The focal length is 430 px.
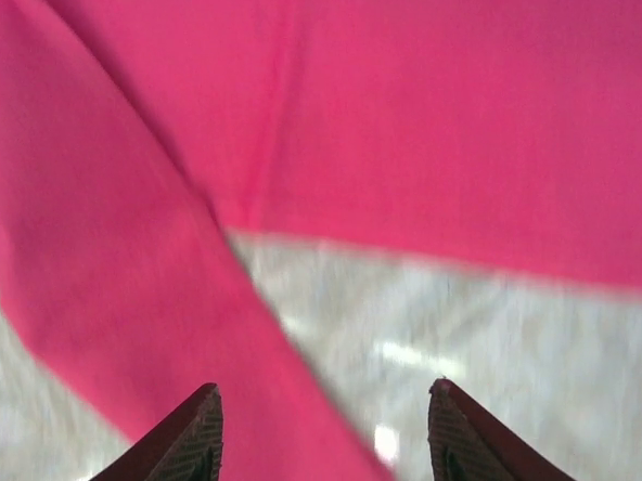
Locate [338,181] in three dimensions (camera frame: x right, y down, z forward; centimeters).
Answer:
(1.0, -3.2, 23.6)

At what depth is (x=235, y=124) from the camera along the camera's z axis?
0.780 feet

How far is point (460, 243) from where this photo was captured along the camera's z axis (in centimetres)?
23.4

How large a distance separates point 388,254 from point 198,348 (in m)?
0.13

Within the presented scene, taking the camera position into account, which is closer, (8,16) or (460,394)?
(460,394)

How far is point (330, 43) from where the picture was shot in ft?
0.74

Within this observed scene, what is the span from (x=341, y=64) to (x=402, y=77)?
3.3 centimetres

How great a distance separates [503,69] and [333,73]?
0.287 ft

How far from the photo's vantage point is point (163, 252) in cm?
24.9

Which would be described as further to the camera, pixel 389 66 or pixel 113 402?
pixel 113 402

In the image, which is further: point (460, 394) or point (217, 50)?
point (217, 50)

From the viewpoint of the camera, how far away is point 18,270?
0.25 metres

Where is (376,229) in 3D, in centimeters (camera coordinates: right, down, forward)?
(3.1, -0.6, 23.8)

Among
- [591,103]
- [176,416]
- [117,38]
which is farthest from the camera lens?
[117,38]

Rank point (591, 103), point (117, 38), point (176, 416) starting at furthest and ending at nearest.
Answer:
1. point (117, 38)
2. point (591, 103)
3. point (176, 416)

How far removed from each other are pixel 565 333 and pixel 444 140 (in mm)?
126

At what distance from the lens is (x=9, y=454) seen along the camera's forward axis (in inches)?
11.29

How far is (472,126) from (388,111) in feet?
0.15

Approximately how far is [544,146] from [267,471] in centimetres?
25.0

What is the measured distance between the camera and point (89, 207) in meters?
0.25

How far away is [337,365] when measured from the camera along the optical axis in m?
0.25

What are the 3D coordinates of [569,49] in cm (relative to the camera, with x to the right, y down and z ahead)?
(12.5, -9.6, 21.4)

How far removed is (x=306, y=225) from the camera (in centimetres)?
24.2
